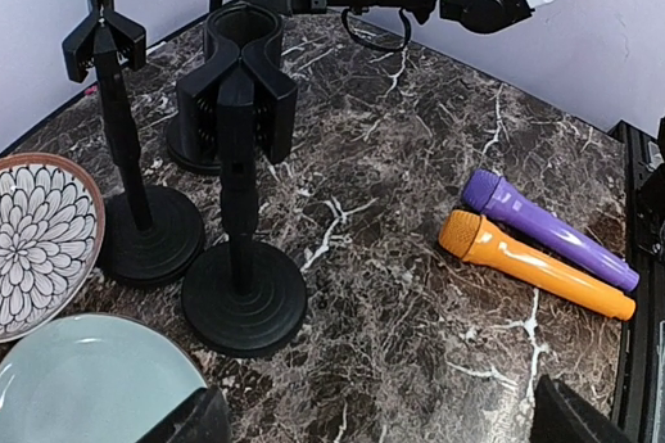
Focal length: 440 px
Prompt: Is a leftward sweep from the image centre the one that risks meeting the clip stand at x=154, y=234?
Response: Yes.

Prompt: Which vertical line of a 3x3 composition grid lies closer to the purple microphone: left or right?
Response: Right.

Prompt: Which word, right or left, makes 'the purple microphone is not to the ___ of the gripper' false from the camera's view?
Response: Right.

